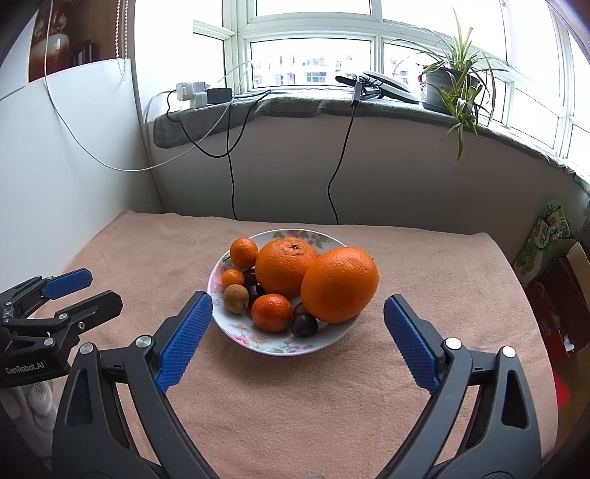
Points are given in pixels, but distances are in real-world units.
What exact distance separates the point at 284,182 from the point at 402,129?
10.89 inches

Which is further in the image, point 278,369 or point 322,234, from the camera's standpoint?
point 322,234

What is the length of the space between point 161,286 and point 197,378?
6.03 inches

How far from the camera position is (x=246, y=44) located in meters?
0.874

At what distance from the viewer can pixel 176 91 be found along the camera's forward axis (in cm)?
46.2

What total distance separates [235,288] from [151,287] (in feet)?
0.514

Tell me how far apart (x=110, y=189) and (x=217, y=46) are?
909 millimetres

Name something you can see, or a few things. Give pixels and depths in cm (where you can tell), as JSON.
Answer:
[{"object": "green packet", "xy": [542, 243]}, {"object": "flowered white plate", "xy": [258, 341], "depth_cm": 19.4}, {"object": "potted plant", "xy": [454, 85], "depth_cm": 27.0}, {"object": "brown kiwi-like fruit", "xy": [236, 299], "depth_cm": 21.8}]

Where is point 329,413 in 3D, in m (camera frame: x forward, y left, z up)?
(0.151, -0.029, -0.159)

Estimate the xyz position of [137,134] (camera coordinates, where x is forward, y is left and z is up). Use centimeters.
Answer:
(45.6, 42.5, 26.4)

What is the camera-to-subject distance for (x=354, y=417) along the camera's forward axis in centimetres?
14.6

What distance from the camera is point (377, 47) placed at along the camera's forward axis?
811 mm

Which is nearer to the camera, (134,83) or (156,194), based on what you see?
(134,83)

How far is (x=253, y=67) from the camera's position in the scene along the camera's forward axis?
0.995 metres

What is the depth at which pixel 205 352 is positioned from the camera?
0.204 m

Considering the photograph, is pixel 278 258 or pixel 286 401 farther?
pixel 278 258

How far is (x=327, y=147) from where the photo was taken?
43.3cm

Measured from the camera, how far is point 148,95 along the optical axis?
17.25 inches
